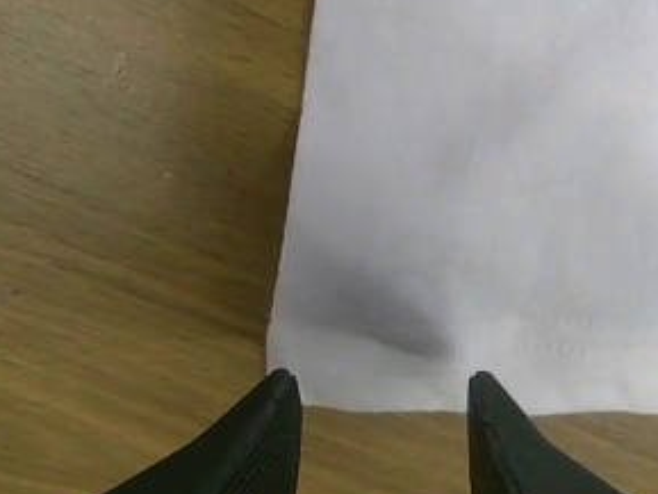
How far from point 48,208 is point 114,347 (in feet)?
0.092

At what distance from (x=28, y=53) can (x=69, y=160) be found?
18 millimetres

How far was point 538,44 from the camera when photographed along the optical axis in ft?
0.461

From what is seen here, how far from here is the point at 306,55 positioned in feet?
0.463

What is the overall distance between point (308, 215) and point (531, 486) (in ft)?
0.236

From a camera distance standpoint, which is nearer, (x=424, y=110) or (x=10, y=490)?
(x=424, y=110)

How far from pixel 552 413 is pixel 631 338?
0.072ft

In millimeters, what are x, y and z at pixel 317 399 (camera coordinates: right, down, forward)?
(-2, 29, 169)

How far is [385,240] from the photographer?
0.155 meters

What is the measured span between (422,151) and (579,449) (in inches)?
2.88

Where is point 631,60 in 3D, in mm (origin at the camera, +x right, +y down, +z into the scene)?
(49, -30, 142)

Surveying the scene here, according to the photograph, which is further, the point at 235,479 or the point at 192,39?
the point at 192,39

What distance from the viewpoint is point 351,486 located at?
0.587ft

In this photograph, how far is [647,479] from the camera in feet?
0.592

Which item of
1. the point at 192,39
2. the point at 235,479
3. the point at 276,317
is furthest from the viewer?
the point at 276,317

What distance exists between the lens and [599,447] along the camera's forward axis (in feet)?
0.579

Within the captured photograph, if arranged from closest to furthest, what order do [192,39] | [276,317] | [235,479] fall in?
1. [235,479]
2. [192,39]
3. [276,317]

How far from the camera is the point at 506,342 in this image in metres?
0.164

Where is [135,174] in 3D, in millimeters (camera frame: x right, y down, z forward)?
(-31, -12, 149)

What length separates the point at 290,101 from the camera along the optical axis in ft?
0.473

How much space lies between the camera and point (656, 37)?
0.460ft

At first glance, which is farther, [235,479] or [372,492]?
[372,492]

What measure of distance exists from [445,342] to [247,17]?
0.222 feet
